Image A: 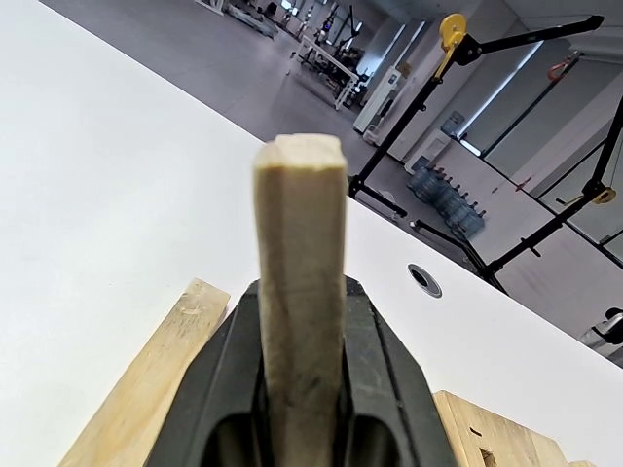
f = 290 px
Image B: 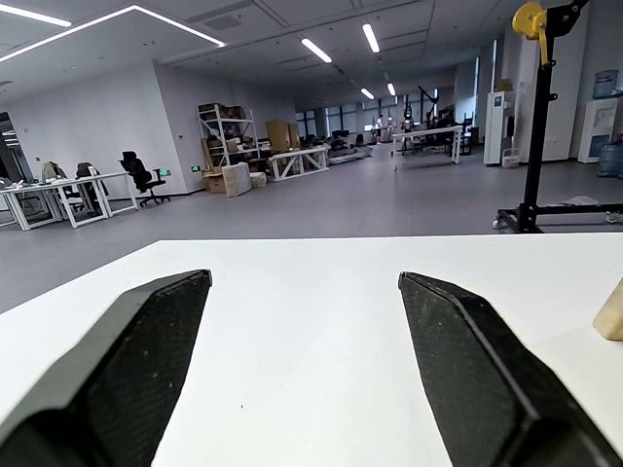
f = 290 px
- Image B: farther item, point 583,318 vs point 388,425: Point 583,318.
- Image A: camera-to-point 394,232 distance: 477 mm.
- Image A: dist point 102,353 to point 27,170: 136 mm.
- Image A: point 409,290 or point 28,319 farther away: Point 409,290.
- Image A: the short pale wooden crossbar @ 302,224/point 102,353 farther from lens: Point 102,353.
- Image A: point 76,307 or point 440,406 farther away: Point 440,406.
